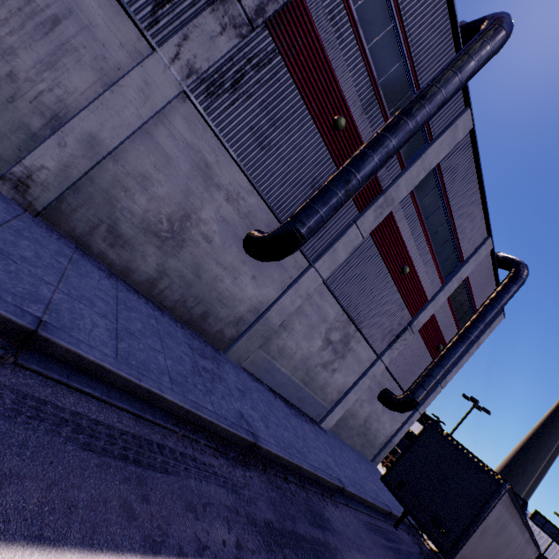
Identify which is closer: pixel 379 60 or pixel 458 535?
pixel 458 535

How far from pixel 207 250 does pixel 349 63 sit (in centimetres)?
779

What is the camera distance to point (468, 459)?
361 inches

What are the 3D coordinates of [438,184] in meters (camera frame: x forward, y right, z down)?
(13.55, 7.64, -4.57)

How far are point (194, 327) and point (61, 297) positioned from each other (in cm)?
536

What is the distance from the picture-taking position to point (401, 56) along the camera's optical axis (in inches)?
406

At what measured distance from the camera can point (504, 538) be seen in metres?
10.5

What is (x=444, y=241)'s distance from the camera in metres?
15.5

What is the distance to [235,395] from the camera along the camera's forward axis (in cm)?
812

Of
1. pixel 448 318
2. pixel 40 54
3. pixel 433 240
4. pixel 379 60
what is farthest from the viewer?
pixel 448 318

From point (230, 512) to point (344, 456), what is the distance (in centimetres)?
1144

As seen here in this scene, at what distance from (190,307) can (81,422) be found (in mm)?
6250

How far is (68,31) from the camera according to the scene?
6182 millimetres

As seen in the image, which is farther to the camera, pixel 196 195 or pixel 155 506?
pixel 196 195

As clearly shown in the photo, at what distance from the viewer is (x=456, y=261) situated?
1670 cm

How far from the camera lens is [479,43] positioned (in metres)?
9.49

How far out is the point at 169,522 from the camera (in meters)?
3.42

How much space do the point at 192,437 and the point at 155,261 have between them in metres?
5.40

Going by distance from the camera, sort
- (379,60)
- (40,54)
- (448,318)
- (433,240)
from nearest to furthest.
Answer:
(40,54)
(379,60)
(433,240)
(448,318)

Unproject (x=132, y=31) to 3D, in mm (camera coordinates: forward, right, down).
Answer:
(6656, -3472, -5842)

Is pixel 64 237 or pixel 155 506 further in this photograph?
pixel 64 237

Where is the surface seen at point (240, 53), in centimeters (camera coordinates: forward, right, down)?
(784, -108, -627)

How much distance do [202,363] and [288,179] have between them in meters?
6.59
